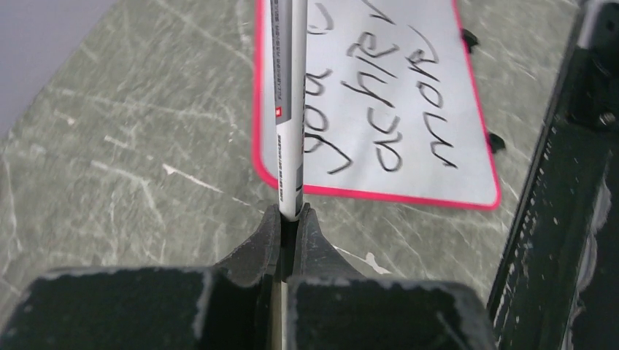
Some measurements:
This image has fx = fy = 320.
Query: Tell me how far into the scene the marker at (288,109) sits, measured from the camera.
a: 4.1 inches
b: 2.5 inches
c: 1.5 inches
d: 0.9 inches
Result: a: 4.1 inches
Query: Can you tell how far the whiteboard at (409,88) is from the camera?
a: 58.6 inches
b: 12.9 inches
c: 6.0 inches
d: 27.5 inches
Result: b: 12.9 inches
Query: What's the camera depth reading for the spot at (34,107)?
a: 10.2 inches
b: 19.5 inches
Result: b: 19.5 inches
Query: Checking: how far is the spot at (337,297) from my camera right now?
a: 2.5 inches
b: 1.3 inches
c: 0.7 inches
Result: b: 1.3 inches
Query: I need to know which of the spot at (600,76) and the spot at (352,63) is farther from the camera.
a: the spot at (352,63)
b: the spot at (600,76)
Result: b: the spot at (600,76)
Query: distance from camera to the spot at (79,242)?
a: 10.3 inches
b: 16.1 inches
Result: b: 16.1 inches
Query: What distance is the spot at (114,214) from the camera at?
a: 16.4 inches
b: 27.3 inches
c: 9.8 inches
d: 45.4 inches
Result: a: 16.4 inches
Query: What is the distance between the whiteboard at (409,88) and the marker at (288,109), measured point to point?
a: 7.1 inches
b: 10.1 inches
c: 4.9 inches
Result: b: 10.1 inches
